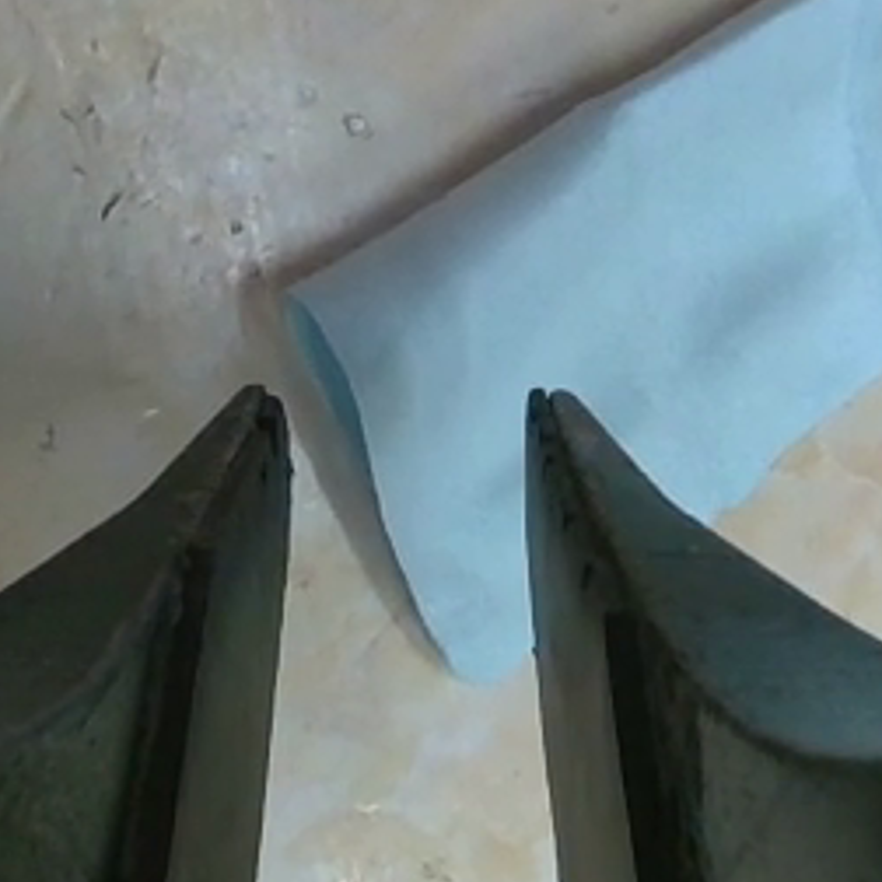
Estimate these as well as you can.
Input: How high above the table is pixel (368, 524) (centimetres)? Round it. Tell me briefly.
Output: Its height is 0 cm.
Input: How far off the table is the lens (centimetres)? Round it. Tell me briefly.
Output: It's 15 cm up.
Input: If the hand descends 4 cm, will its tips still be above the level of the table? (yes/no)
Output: no
